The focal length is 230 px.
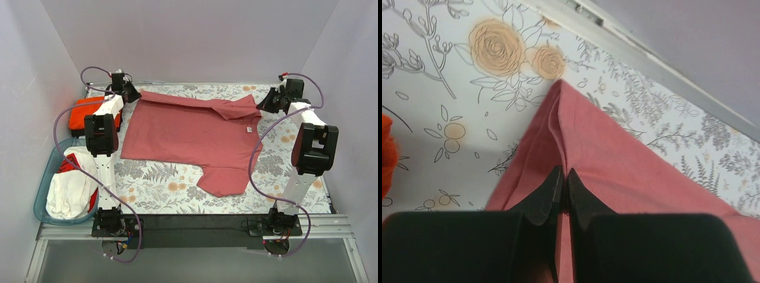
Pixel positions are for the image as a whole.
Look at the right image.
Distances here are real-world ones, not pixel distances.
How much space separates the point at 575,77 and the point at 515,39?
5.7 centimetres

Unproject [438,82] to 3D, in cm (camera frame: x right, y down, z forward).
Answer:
(-8.2, -3.9, 14.7)

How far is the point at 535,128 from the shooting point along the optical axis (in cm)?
17.8

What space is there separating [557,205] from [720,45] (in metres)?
0.251

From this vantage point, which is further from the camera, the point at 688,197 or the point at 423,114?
the point at 688,197

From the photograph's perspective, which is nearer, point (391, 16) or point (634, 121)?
point (391, 16)

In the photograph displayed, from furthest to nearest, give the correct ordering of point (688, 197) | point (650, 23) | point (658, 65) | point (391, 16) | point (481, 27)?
point (688, 197) > point (658, 65) > point (650, 23) > point (481, 27) > point (391, 16)

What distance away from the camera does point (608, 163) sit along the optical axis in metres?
0.202

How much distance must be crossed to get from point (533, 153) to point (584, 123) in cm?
5.0

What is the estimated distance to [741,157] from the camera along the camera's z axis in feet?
1.201

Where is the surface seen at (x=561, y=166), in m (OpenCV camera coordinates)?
(-0.003, 0.014, 0.143)

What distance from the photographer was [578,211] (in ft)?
0.252

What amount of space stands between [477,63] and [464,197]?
9.3 cm

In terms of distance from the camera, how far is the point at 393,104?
0.136 metres

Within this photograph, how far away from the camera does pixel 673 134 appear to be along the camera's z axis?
0.272m

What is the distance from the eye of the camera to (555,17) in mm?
187

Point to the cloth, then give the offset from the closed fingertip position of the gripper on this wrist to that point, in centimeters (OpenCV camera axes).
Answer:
(618, 165), offset (4.9, 0.2, 6.0)

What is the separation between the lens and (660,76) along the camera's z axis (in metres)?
0.257
